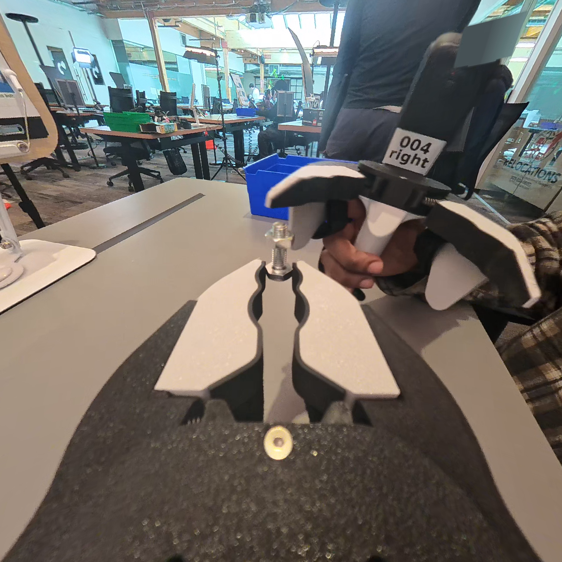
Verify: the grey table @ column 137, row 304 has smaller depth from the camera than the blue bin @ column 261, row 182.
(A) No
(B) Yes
(B)

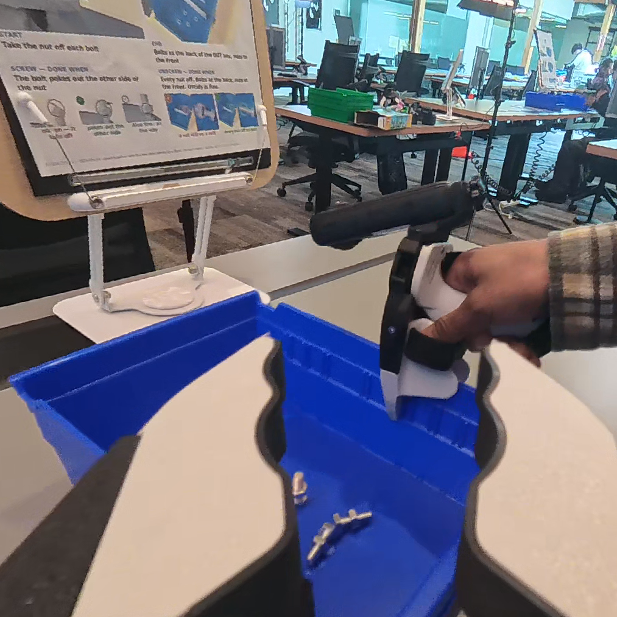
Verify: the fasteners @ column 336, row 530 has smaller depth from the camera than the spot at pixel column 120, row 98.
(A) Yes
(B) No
(A)

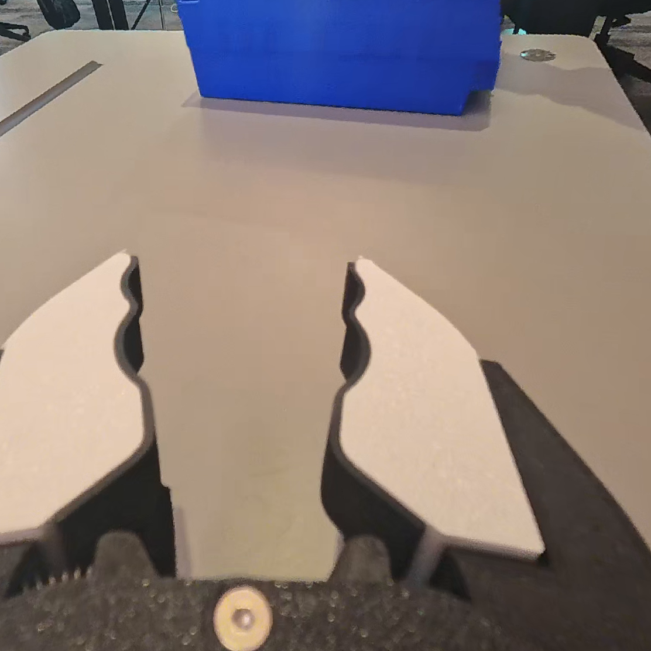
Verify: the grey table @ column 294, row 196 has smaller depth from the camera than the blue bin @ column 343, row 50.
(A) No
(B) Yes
(B)

